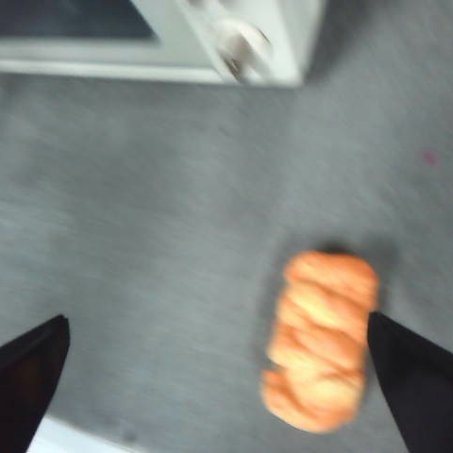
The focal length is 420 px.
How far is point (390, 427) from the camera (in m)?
0.27
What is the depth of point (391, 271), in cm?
28.6
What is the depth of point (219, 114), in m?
0.36
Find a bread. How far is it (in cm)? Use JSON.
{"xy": [322, 339], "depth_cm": 24.8}
